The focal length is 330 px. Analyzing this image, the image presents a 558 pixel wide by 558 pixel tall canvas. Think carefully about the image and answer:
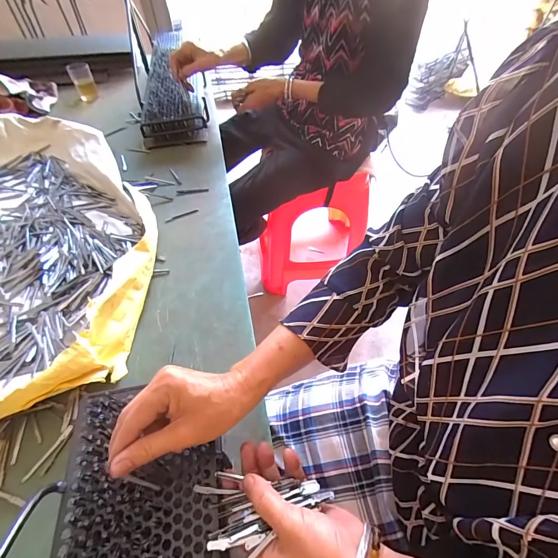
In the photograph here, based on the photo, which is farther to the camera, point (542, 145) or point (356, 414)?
point (356, 414)

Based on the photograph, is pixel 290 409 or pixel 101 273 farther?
pixel 101 273

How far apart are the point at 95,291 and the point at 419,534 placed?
51.7 centimetres

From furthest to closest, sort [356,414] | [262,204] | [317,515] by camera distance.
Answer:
1. [262,204]
2. [356,414]
3. [317,515]

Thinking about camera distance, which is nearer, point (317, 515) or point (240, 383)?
point (317, 515)

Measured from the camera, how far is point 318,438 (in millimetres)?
423

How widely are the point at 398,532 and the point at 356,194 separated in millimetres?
868

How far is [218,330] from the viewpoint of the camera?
49.2 cm

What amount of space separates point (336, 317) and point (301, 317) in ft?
0.119

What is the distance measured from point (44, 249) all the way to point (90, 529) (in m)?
0.483

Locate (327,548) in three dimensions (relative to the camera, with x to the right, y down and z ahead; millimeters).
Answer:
(35, 194, 239)

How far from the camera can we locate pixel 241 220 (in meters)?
0.854

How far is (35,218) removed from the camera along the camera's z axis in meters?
0.646

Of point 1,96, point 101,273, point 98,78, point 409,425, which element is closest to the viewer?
point 409,425

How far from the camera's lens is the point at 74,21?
4.943 ft

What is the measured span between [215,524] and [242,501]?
1.12 inches

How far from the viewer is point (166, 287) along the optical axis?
541mm

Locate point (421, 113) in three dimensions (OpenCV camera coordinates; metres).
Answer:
(1.025, -1.189, 2.380)

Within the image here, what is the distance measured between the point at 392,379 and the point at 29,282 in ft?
1.966

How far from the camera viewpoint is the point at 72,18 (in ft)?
4.912

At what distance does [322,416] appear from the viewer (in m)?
0.438

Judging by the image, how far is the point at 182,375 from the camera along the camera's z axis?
0.293m

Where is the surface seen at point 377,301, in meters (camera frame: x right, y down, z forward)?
(0.106, 0.024, 0.358)
